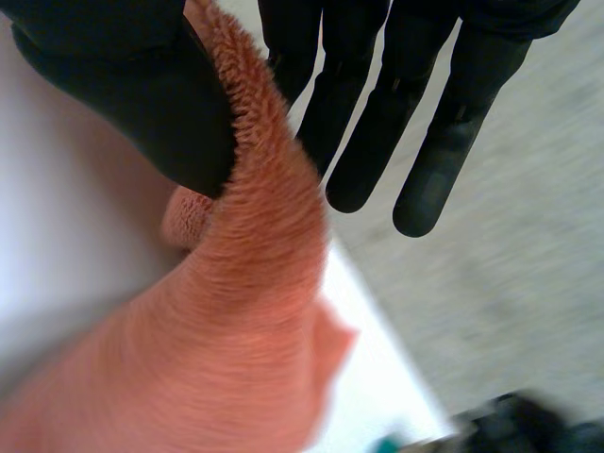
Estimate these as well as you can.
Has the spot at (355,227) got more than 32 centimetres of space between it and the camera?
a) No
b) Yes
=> b)
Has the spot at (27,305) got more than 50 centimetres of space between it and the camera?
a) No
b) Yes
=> a)
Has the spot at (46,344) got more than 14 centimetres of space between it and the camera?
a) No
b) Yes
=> b)
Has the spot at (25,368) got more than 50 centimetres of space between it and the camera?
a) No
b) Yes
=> a)
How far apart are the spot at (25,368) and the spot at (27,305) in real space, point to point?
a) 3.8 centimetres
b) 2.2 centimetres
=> a)
